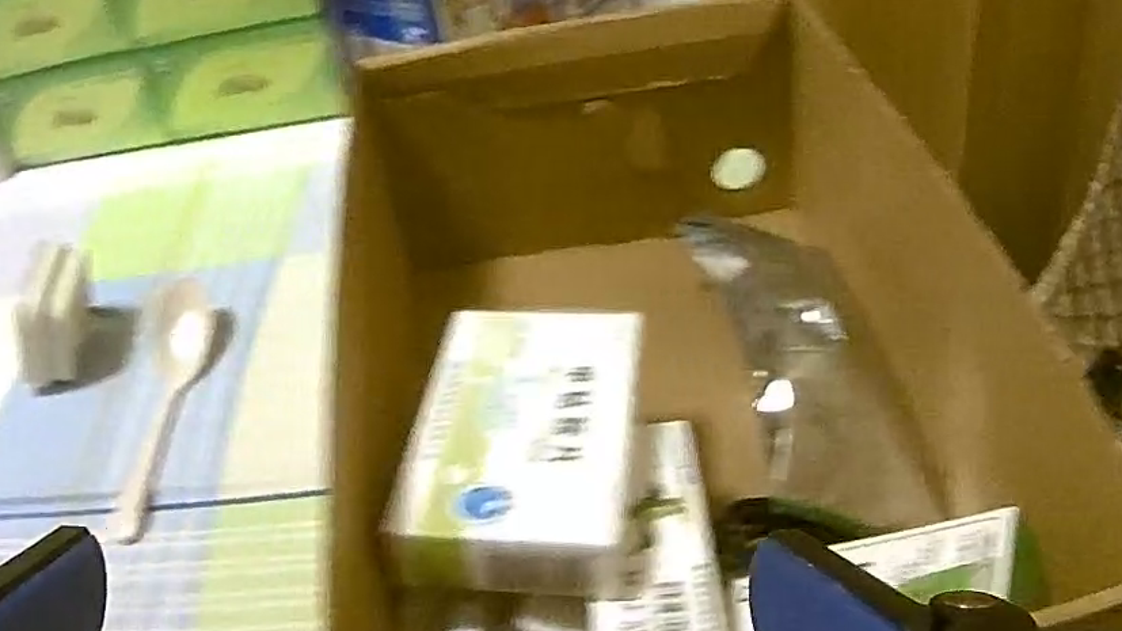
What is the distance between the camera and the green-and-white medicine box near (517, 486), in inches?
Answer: 12.4 inches
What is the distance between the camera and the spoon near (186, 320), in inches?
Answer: 21.9 inches
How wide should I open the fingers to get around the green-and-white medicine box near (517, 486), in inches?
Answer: 2.9 inches
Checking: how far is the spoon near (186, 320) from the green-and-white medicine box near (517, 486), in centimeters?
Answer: 29.3 centimeters
